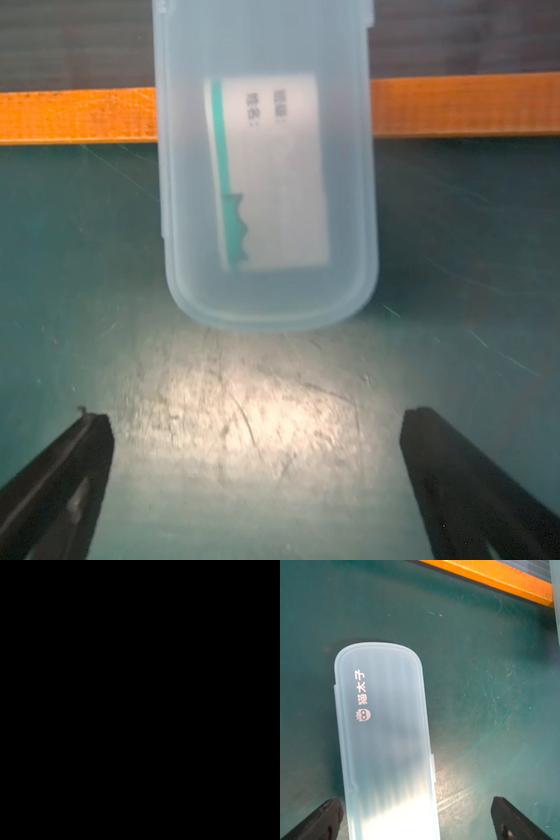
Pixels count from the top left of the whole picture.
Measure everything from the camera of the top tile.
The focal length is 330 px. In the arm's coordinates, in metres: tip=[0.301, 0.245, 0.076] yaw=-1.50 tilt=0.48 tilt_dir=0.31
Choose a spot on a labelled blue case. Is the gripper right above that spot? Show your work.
Labelled blue case: at (263, 171)
Spot straight below the gripper: (276, 370)
Gap right in the picture ~ -0.003 m
Gap up in the picture ~ 0.078 m
Picture right, in the arm's axes = (cos(yaw), sin(yaw)) = (cos(-1.50), sin(-1.50)) = (0.071, -0.997)
Picture up, in the arm's axes = (-sin(yaw), cos(yaw)) = (0.997, 0.071)
Move = gap right * picture right + gap up * picture up = -0.003 * (0.071, -0.997) + 0.078 * (0.997, 0.071) = (0.078, 0.009) m
Goal = tip + move = (0.301, 0.245) + (0.078, 0.009) = (0.379, 0.254) m
Length of the move = sqrt(0.078**2 + 0.009**2) = 0.079 m
Lined up (within 0.02 m)? 0.079 >= 0.02, so no
